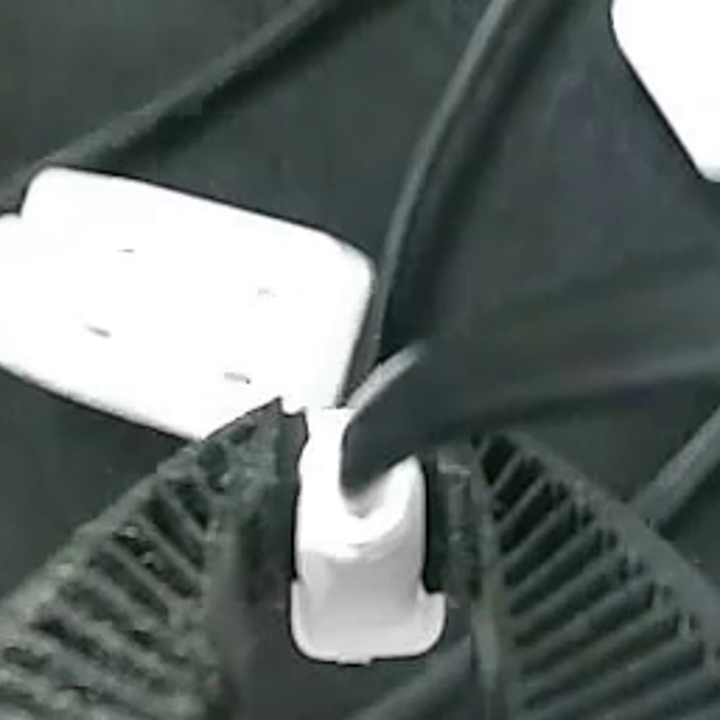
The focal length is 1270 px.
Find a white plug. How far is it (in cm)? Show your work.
Pixel: (360, 561)
Opposite edges: (295, 536), (424, 536)
Size in pixels = 424 - 295 = 129 px
Physical size: about 1.2 cm
Distance = focal length * physical size / size in pixels = 1270 * 1.2 / 129 = 11.8 cm
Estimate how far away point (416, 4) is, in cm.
19.0
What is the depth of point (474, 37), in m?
0.188
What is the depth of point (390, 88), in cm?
18.9
